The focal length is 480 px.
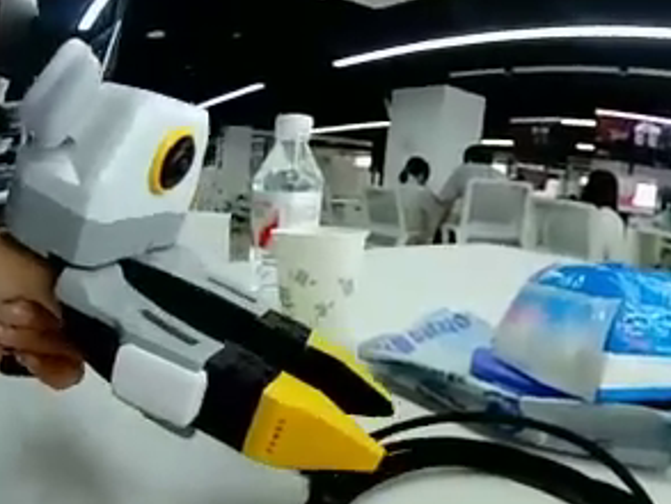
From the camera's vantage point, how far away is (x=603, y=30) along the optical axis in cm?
360.6

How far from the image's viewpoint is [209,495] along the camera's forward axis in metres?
0.18

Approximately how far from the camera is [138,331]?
0.15 metres

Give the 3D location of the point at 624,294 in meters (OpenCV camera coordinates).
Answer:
(0.134, 0.016, 0.200)

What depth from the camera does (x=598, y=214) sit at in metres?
2.54

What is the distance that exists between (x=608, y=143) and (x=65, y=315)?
12.333 ft

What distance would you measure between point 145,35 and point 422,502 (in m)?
5.77

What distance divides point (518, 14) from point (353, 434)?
188.55 inches

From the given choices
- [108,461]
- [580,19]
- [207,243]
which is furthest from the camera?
[580,19]

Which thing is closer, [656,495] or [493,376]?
[656,495]

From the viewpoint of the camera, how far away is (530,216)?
9.862 feet

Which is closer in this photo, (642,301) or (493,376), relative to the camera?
(642,301)

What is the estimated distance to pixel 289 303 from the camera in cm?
35.8

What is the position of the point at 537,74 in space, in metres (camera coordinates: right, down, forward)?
(2.188, -2.191, 5.153)

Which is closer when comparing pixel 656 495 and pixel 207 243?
pixel 656 495

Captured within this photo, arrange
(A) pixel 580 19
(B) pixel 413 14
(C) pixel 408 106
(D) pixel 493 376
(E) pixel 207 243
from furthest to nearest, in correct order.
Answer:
1. (C) pixel 408 106
2. (B) pixel 413 14
3. (A) pixel 580 19
4. (E) pixel 207 243
5. (D) pixel 493 376

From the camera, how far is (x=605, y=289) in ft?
0.68

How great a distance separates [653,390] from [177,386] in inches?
8.17

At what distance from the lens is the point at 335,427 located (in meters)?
0.15

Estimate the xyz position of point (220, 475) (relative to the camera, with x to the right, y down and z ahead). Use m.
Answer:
(-0.054, 0.091, 0.192)

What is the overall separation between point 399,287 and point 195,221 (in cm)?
166.7

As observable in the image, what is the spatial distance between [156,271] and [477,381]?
0.17 meters

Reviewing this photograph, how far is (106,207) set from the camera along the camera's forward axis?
161 millimetres
